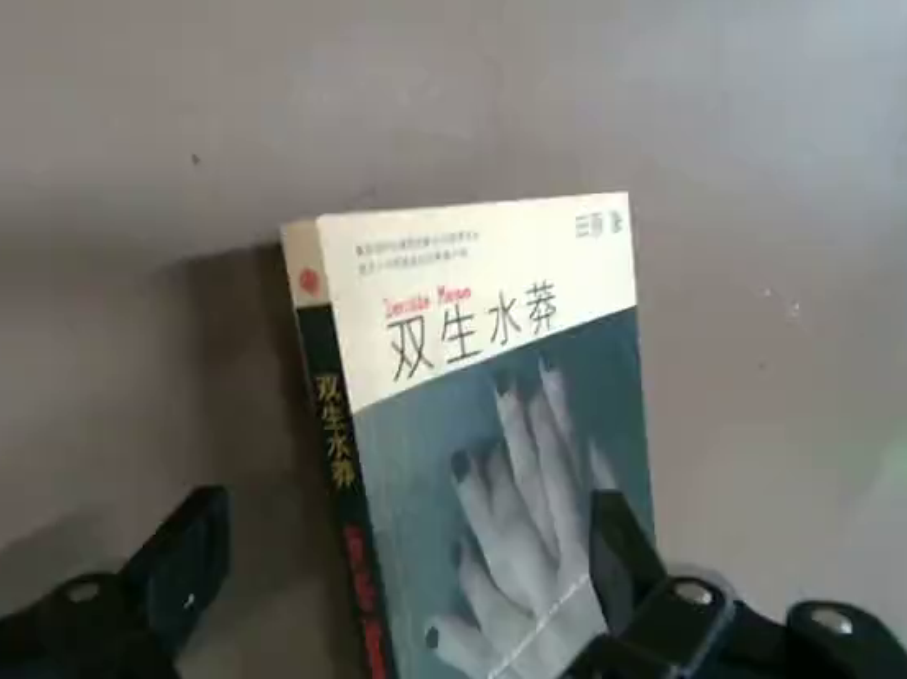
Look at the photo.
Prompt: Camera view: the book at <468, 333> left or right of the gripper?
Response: Right.

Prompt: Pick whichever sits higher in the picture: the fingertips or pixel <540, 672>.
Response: The fingertips.

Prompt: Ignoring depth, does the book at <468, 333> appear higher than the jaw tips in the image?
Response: Yes.

